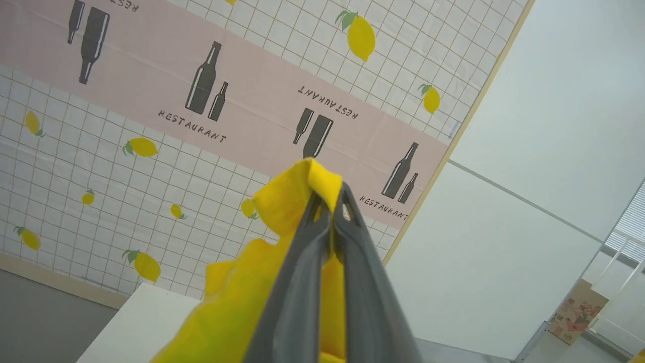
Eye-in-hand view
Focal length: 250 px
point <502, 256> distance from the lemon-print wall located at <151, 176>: 1424 mm
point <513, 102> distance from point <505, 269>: 776 mm
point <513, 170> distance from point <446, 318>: 772 mm
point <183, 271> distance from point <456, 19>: 1066 mm
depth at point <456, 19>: 641 mm
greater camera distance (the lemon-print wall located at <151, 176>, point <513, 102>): point <513, 102>
